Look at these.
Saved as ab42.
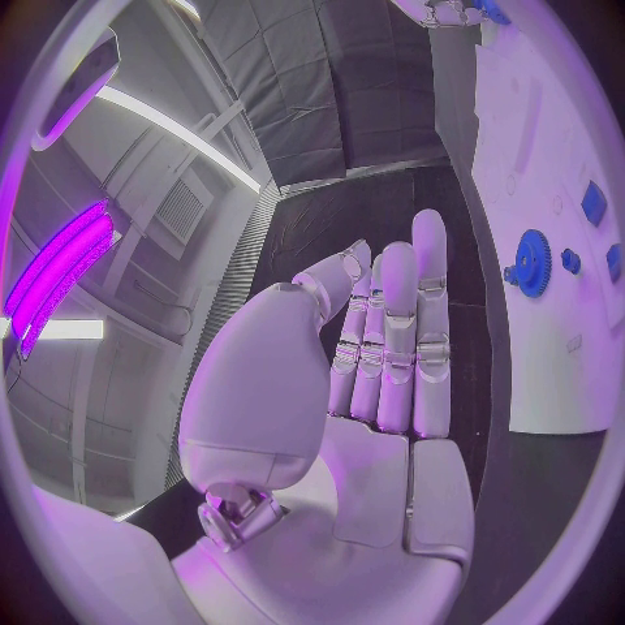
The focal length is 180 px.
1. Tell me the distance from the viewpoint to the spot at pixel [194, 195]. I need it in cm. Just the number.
141
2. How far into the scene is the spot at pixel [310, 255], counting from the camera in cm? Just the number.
102
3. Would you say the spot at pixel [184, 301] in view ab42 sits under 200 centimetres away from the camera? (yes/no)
Yes.
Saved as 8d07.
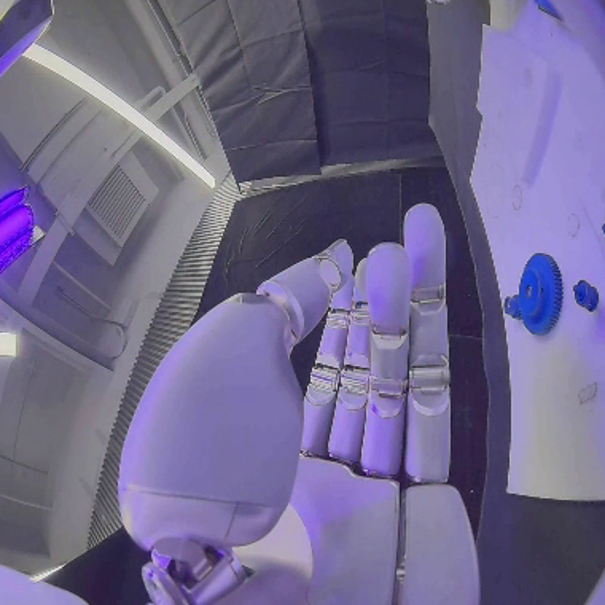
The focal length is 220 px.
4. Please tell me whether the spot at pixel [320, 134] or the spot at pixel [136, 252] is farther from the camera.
spot at pixel [136, 252]
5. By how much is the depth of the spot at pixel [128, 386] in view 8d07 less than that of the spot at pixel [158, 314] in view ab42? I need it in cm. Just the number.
18
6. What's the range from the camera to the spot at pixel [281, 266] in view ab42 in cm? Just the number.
110
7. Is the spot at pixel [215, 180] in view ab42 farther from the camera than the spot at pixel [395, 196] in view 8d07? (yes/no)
Yes.
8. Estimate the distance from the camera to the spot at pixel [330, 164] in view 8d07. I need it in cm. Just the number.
123
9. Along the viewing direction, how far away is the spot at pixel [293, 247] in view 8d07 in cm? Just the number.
106
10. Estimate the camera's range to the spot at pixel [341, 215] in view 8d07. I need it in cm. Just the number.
106
